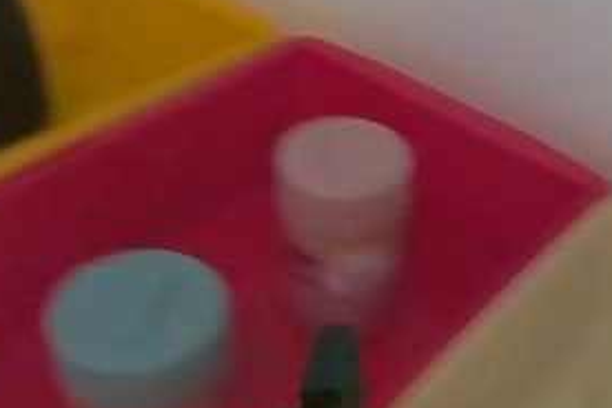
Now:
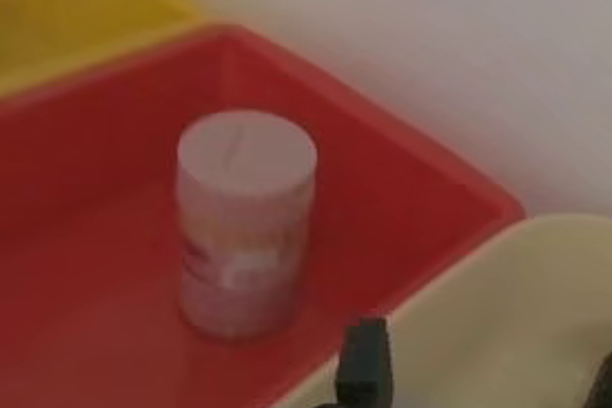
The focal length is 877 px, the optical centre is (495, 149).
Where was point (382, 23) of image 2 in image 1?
[451, 17]
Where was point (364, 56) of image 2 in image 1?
[436, 52]
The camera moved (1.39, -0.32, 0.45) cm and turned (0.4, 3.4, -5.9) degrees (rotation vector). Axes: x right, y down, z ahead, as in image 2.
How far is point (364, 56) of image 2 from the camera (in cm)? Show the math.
Same point in image 1: (436, 52)
Lens distortion: small
Corrected for the turn = (436, 52) rotated by (-0.4, -3.4, 5.9) degrees = (394, 49)
Disparity in x = 394 − 364 = 30 px
Pixels from centre = 394 − 495 = -101 px
Depth = (focal length × move right − pixels from centre × move ahead) / disparity = (877 × 1.39 − (-101) × 0.45) / 30 = (1219.03 − (-45.45)) / 30 = 1264.48 / 30 = 42.1 cm
